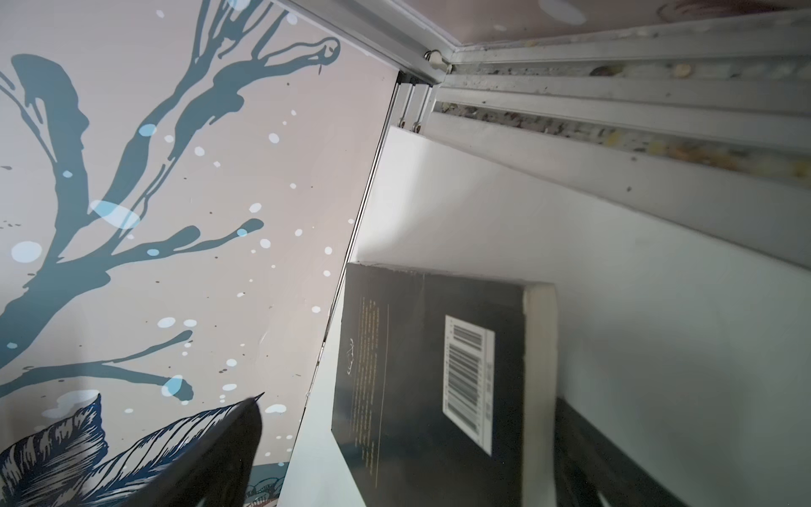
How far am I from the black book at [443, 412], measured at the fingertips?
around 3.3 cm
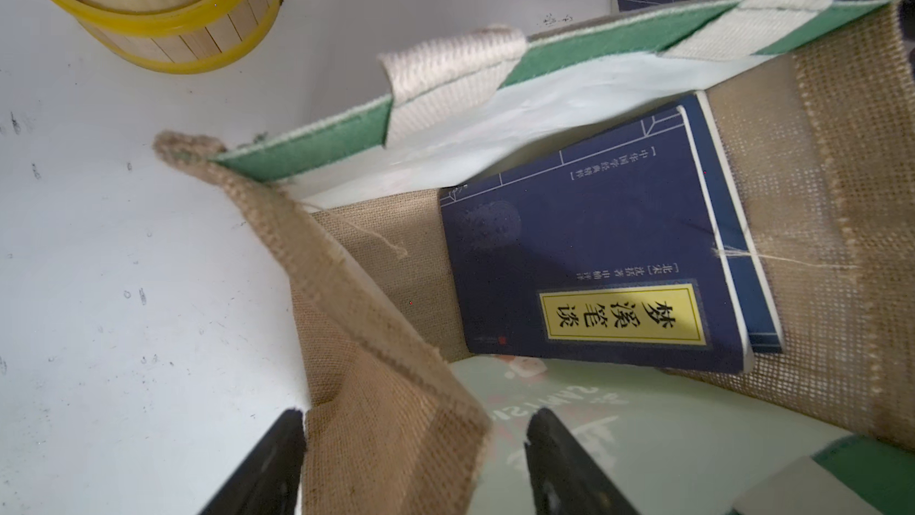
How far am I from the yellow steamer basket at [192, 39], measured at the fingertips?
around 29.0 cm
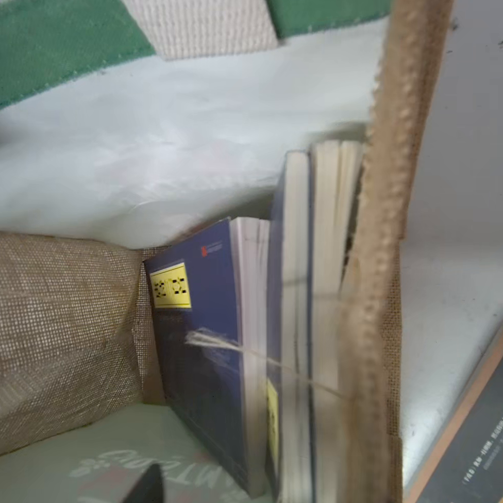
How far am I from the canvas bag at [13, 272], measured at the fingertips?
around 20.3 cm
